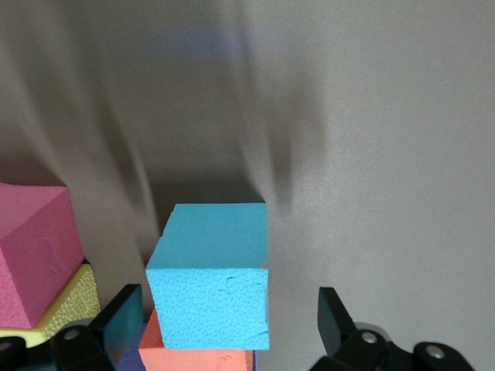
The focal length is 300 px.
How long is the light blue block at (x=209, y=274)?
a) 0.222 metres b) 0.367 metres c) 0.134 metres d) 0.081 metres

d

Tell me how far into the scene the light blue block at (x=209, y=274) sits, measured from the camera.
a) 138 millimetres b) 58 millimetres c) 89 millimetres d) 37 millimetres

a

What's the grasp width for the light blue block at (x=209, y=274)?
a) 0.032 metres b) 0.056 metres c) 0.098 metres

b

